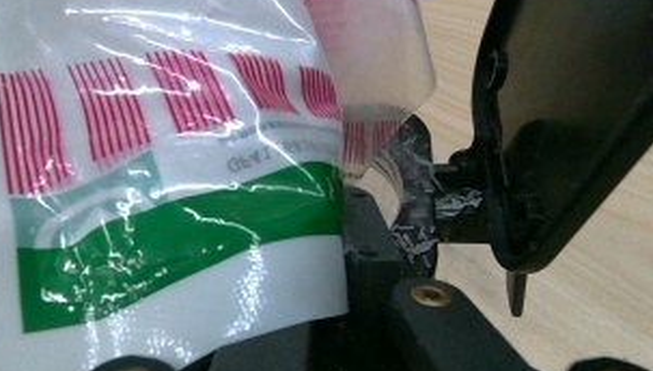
am i right that point (399,287) is further from camera than point (554,275)
[1] Yes
[2] No
Answer: [2]
am i right that point (522,136) is further from camera than point (44,313)
[1] Yes
[2] No
Answer: [1]
am i right that point (466,208) is further from camera than point (106,339)
[1] Yes
[2] No
Answer: [1]
Estimate, in the real 3D scene, the distance from point (106,339) to point (399,287).
[1] 5 centimeters
[2] 3 centimeters
Answer: [1]
